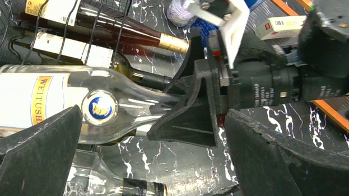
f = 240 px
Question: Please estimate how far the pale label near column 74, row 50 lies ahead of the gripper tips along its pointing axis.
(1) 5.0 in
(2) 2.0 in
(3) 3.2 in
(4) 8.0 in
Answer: 4

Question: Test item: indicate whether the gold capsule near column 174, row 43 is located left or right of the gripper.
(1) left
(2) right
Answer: 2

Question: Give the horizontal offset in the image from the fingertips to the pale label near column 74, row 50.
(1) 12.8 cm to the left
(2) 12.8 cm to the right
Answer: 1

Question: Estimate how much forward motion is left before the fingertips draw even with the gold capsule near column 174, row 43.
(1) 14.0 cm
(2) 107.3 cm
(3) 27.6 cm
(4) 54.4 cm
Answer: 3

